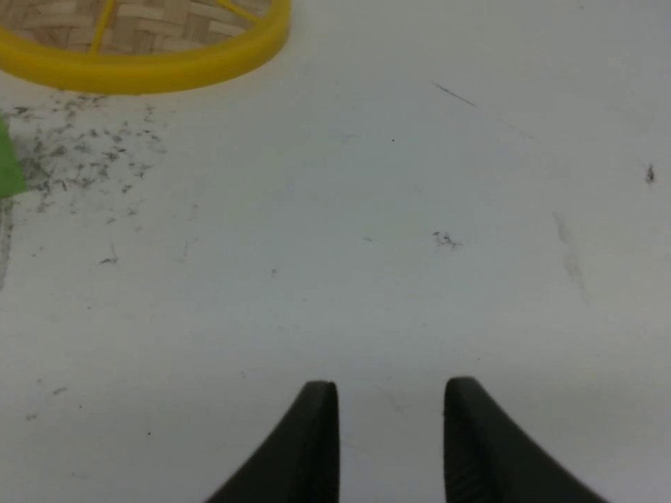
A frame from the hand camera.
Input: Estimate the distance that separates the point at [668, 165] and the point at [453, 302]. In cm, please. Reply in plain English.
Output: The actual distance between the point at [668, 165] and the point at [453, 302] is close to 18.7 centimetres.
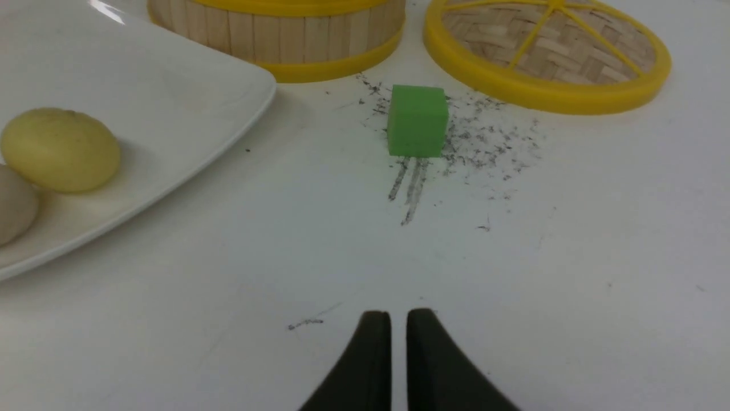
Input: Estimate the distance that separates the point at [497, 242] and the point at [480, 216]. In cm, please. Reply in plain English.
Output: The actual distance between the point at [497, 242] and the point at [480, 216] is close to 2.2 centimetres.
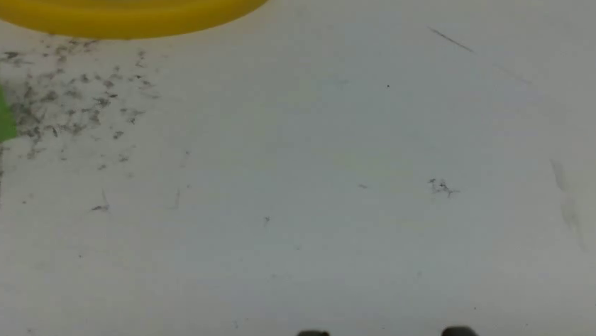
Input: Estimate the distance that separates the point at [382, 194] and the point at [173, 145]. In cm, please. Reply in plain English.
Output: The actual distance between the point at [382, 194] and the point at [173, 145] is close to 10.8 centimetres.
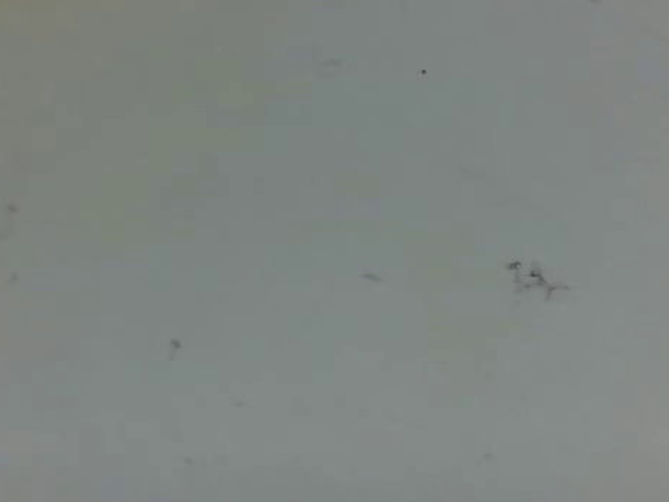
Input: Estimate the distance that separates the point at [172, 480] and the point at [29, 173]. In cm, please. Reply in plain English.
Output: The actual distance between the point at [172, 480] and the point at [29, 173] is close to 10.4 centimetres.
